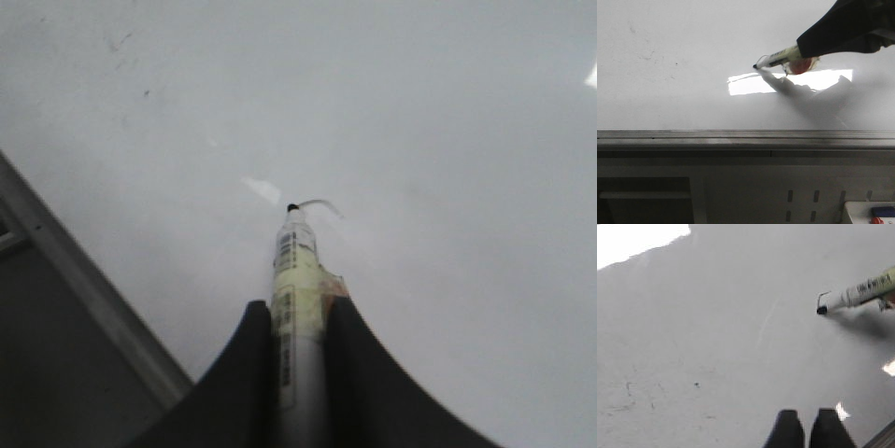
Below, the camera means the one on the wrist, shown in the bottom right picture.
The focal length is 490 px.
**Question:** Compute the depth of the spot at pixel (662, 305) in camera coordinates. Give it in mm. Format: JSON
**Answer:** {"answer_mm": 297}

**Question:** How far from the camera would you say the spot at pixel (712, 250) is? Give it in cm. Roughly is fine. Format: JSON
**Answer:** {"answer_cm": 32}

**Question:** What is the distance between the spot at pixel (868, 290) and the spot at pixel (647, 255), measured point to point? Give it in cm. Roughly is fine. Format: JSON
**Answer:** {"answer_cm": 15}

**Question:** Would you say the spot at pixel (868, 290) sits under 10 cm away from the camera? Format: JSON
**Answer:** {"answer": false}

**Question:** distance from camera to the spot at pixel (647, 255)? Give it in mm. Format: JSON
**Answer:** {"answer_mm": 305}

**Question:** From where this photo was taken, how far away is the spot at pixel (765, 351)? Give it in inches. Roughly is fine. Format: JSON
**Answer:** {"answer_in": 12}

